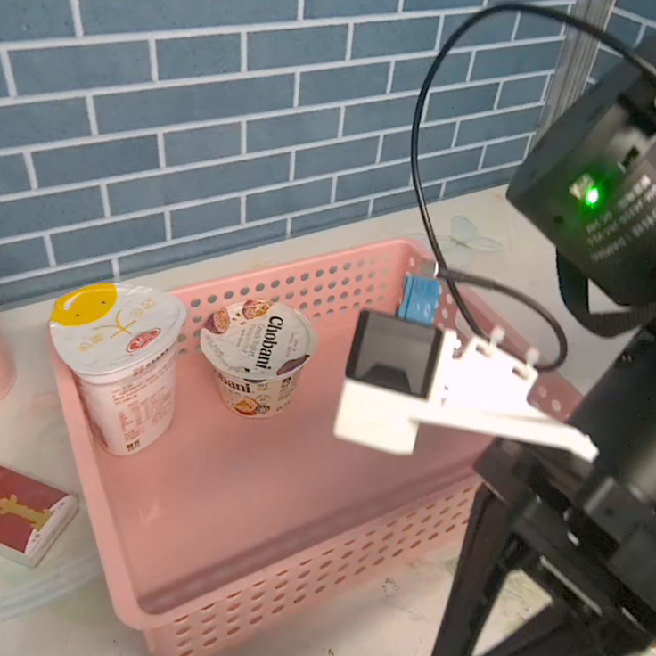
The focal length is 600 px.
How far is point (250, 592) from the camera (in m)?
0.331
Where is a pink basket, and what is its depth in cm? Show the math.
Pixel: (252, 516)
Edges: (222, 279), (325, 598)
Size in the image = √((325 − 222)² + (598 − 279)²) = 335 px
True size ≈ 25.2 cm
Depth = focal length × true size ÷ size in the image = 600 × 25.2 ÷ 335 = 45.1 cm
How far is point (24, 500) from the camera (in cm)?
41.7
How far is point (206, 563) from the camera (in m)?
0.405
